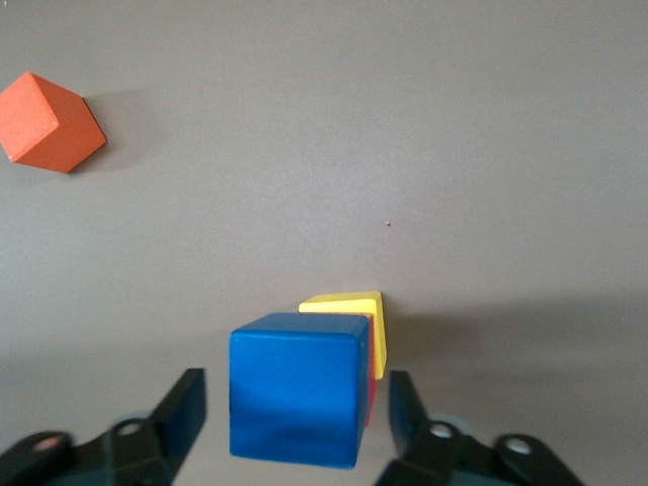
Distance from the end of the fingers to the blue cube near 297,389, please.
About 0.025m
